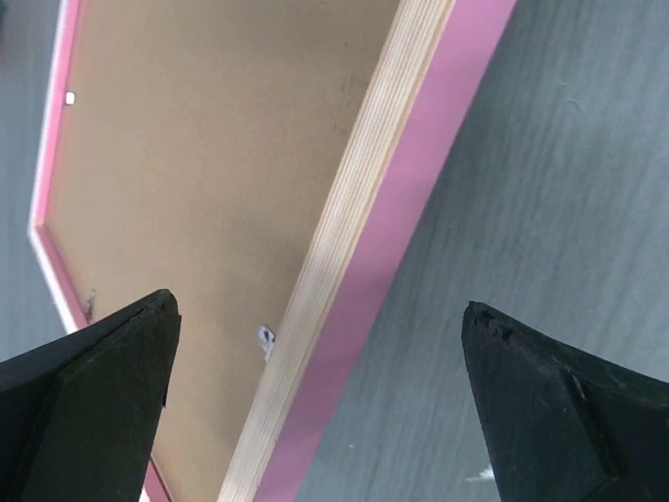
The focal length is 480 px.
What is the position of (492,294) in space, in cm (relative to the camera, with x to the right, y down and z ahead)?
(7.9, 2.2, 23.8)

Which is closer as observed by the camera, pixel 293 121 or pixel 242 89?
pixel 293 121

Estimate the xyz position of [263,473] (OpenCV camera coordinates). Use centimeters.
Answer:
(-2.2, 6.9, 14.7)

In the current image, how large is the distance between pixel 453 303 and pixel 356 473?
0.421ft

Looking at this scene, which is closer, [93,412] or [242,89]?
[93,412]

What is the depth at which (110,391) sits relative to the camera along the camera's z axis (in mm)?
103

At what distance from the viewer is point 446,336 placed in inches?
9.91

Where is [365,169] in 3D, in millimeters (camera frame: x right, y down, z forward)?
(7, -20, 115)

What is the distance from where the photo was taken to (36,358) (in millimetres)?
93

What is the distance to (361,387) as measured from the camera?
281 millimetres

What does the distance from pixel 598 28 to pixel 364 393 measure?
0.715 ft

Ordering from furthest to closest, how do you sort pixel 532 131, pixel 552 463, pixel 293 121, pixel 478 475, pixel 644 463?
pixel 478 475 > pixel 532 131 > pixel 293 121 > pixel 552 463 > pixel 644 463

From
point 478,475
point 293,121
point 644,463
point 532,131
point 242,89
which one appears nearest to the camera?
point 644,463

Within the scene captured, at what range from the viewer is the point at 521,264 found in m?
0.23

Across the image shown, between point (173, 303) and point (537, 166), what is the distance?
0.17 metres

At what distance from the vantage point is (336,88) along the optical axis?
0.14 metres

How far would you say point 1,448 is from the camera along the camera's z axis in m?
0.07

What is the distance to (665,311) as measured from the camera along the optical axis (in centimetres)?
20.4

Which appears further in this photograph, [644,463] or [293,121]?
[293,121]

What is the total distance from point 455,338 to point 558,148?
10.6 cm

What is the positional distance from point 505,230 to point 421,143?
0.441 ft

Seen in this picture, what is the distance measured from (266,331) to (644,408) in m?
0.12

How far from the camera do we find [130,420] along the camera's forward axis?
0.368 feet
